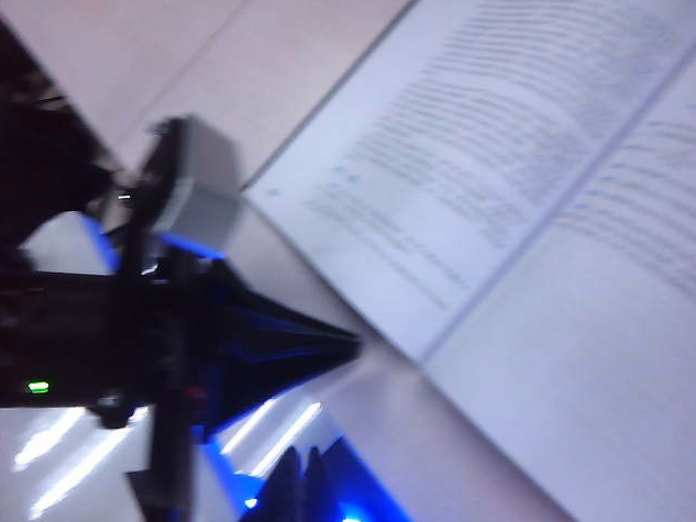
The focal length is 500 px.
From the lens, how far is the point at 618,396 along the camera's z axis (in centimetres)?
18.9

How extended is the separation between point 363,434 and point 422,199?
12.4 centimetres

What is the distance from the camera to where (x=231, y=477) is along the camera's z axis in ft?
0.90

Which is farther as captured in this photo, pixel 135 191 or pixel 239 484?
pixel 239 484

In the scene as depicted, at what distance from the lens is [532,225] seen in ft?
0.78

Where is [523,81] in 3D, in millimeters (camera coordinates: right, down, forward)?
(93, -95, 265)

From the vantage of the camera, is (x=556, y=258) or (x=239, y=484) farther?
(x=239, y=484)

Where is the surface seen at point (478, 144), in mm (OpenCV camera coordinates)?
(68, -61, 261)

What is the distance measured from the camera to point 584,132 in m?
0.24

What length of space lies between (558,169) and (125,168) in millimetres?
371

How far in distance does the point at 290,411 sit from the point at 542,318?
14.2cm

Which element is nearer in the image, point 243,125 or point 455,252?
point 455,252

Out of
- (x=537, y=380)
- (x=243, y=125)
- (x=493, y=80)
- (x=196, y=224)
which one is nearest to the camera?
(x=196, y=224)

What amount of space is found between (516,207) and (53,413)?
0.34 meters

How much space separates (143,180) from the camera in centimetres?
17.5

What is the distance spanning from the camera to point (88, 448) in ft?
1.10

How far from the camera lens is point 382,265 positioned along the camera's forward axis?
0.26m

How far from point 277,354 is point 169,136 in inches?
4.24

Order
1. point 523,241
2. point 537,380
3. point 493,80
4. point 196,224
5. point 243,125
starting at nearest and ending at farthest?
point 196,224 < point 537,380 < point 523,241 < point 493,80 < point 243,125

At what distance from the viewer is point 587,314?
8.07 inches

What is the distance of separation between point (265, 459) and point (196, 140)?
0.587 ft

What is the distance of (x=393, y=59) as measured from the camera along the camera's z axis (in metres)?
0.35

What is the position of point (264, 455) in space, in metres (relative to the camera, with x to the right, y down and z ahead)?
(-0.045, 0.105, 0.271)
